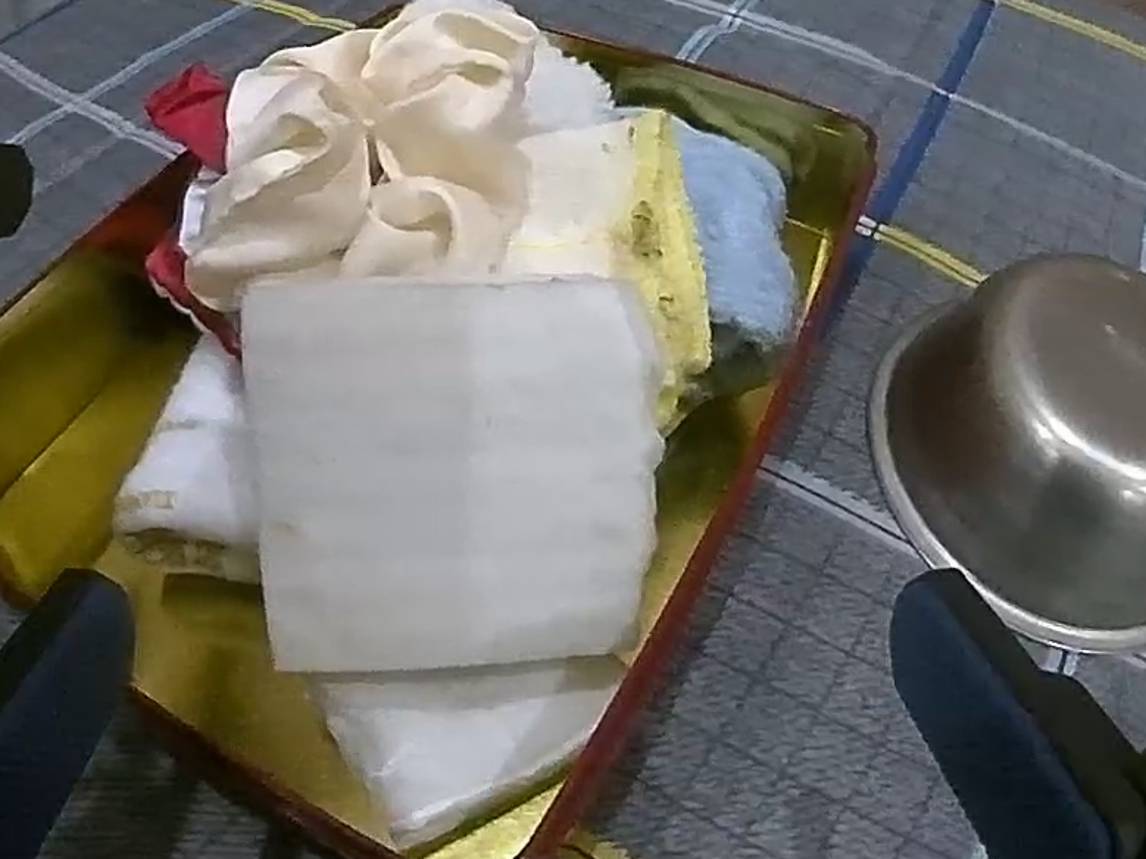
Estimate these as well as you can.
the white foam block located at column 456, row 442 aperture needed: 7.0 cm
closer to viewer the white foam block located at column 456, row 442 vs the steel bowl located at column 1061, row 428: the white foam block
